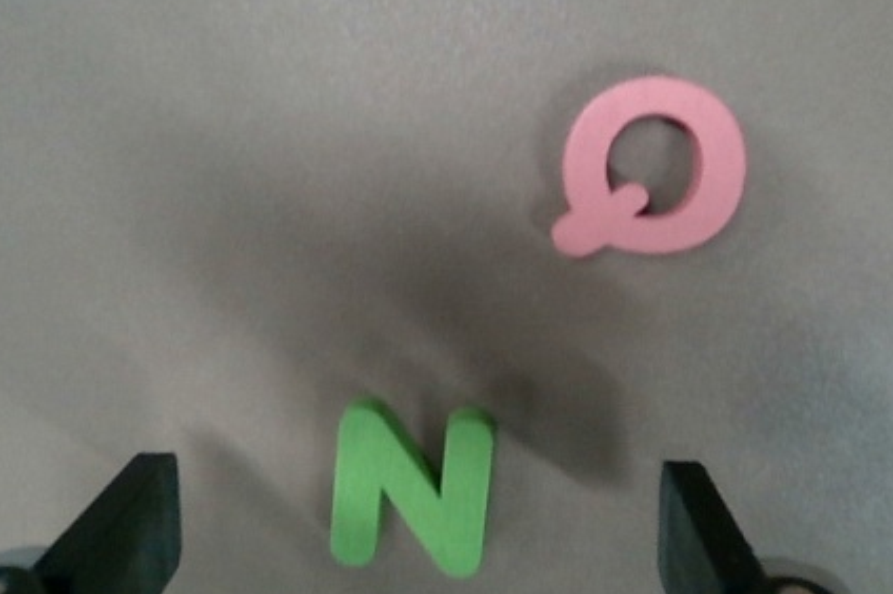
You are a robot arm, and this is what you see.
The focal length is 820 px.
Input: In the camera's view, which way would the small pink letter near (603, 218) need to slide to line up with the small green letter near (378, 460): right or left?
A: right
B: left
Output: B
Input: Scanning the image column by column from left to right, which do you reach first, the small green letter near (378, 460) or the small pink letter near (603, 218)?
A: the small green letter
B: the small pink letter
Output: A
